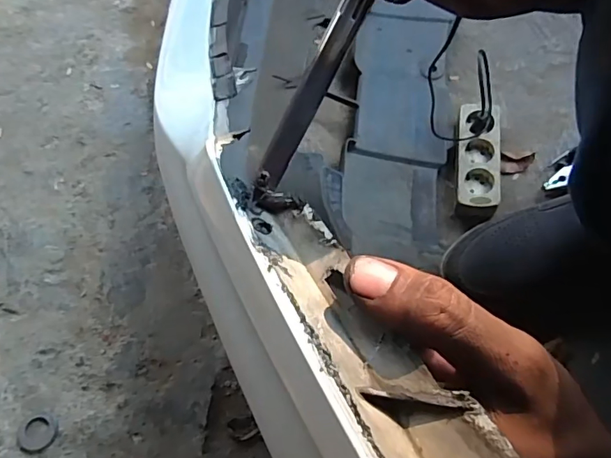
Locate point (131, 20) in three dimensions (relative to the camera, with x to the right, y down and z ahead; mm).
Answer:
(-277, -333, 775)

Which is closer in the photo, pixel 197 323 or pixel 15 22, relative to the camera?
pixel 197 323

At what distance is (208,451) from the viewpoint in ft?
1.797

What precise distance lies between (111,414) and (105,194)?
0.952 feet

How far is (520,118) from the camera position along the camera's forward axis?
0.688m

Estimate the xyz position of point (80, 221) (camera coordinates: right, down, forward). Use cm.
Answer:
(-30.5, -1.1, 65.5)

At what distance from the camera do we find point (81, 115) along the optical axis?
28.12 inches

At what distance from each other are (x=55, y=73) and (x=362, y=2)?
0.715 m

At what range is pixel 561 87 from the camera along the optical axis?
0.684 m

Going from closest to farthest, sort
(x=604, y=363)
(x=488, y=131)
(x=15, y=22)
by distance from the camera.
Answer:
(x=604, y=363)
(x=488, y=131)
(x=15, y=22)

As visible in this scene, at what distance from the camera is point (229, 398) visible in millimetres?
574

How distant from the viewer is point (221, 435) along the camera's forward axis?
55.9 centimetres

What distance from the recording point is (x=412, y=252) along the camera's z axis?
62.0 centimetres

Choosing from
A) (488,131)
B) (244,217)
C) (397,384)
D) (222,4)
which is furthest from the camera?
(488,131)

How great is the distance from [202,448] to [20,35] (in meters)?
0.690

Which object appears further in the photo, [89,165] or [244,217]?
[89,165]

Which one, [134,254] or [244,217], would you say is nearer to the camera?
[244,217]

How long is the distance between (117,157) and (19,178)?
143 millimetres

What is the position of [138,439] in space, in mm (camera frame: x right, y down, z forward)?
(-194, 244, 554)

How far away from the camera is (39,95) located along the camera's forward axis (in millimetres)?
730

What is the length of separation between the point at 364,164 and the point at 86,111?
0.418 m

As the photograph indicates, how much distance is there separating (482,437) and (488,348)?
1.11 inches

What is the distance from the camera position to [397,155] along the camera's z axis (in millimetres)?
669
